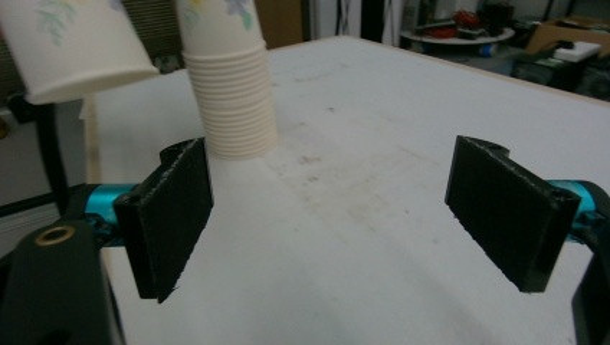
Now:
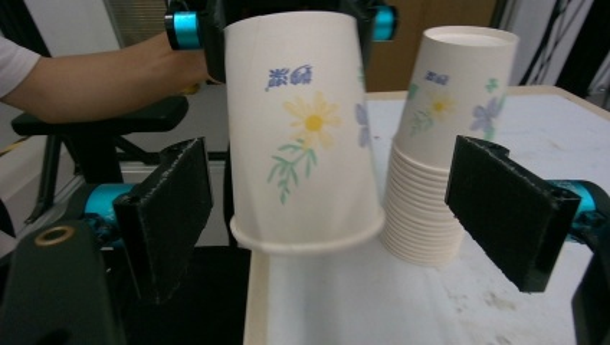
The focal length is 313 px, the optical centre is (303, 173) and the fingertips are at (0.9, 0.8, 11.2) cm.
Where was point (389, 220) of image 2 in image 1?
[206, 127]
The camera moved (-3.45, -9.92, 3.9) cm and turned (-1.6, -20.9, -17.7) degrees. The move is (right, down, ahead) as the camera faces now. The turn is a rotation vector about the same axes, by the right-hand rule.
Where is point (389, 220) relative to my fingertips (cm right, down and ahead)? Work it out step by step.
Match in image 1: (206, 127)
Lens distortion: small
Corrected for the turn = (206, 127) rotated by (1.6, 20.9, 17.7) degrees = (340, 111)
Parallax in y = 111 − 220 = -109 px
Pixels from centre = 111 − 173 = -62 px
Depth = (focal length × move down − pixels from centre × move ahead) ÷ parallax = (313 × (-9.92) − (-62) × 3.9) ÷ (-109) = (-3104.96 − (-241.8)) ÷ (-109) = -2863.16 ÷ (-109) = 26.3 cm
Right of the camera = (x − centre x) × depth ÷ focal length = (389 − 303) × 26.3 ÷ 313 = 7.2 cm
Down from the camera = (y − centre y) × depth ÷ focal length = (220 − 173) × 26.3 ÷ 313 = 3.9 cm
Offset = (right, down, depth) − fingertips = (7.2, 3.9, 26.3) − (0.9, 0.8, 11.2) = (6.3, 3.1, 15.1) cm
Between the fingers? no
